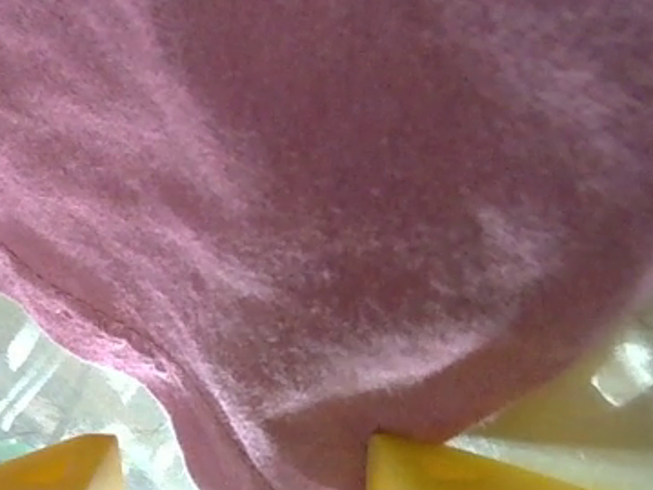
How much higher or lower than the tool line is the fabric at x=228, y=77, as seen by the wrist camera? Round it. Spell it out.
up by five centimetres

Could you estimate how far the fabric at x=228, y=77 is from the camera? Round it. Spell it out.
seven centimetres

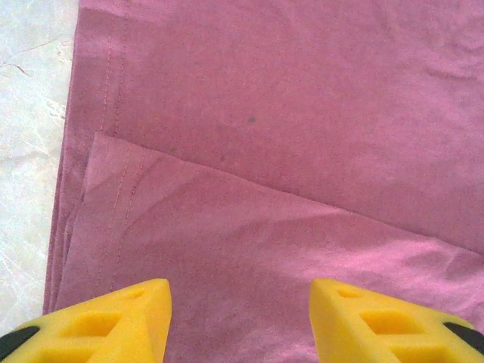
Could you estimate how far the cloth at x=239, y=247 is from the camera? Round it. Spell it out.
fifteen centimetres

